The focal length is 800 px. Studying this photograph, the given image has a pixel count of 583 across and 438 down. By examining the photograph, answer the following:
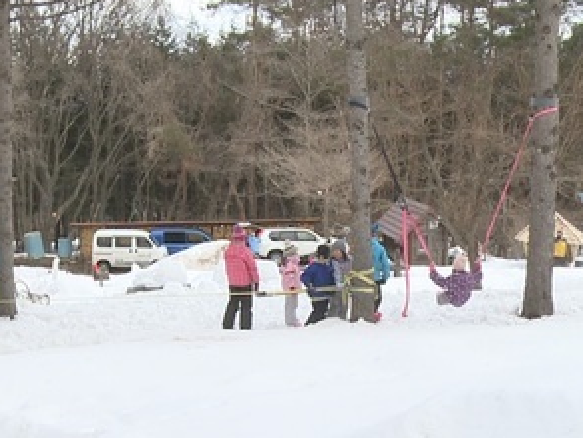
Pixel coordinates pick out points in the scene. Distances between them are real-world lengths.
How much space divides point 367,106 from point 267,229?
20543mm

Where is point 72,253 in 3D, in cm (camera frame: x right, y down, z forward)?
(-913, 145, 3268)

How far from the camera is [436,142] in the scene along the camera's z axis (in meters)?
30.5

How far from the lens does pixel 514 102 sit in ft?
104

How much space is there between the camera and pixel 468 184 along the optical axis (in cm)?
2975

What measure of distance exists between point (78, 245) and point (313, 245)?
919 centimetres

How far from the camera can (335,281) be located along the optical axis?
36.6 feet

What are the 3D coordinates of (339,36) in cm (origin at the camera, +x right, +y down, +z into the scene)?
(182, -714, 3220)

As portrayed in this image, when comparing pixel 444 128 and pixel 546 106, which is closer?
pixel 546 106

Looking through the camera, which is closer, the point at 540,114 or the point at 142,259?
the point at 540,114

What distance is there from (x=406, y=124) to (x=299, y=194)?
15.2ft

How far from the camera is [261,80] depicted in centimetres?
3711

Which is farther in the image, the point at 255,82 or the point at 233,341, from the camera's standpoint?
the point at 255,82

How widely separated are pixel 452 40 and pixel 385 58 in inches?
195

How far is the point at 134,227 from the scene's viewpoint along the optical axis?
32.5 m

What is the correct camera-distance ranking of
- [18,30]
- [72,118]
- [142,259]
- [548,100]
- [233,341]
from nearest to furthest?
[233,341] → [548,100] → [142,259] → [18,30] → [72,118]

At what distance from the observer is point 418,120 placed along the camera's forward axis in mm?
28532

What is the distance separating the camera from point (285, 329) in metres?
9.90

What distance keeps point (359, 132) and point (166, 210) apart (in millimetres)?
37826

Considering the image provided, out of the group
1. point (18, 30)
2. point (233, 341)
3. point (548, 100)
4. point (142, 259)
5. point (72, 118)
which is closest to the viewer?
point (233, 341)

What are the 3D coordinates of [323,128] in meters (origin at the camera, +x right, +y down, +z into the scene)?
(1.16, -3.43, 30.95)

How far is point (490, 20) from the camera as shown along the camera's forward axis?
3267 cm

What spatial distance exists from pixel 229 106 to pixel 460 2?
539 inches
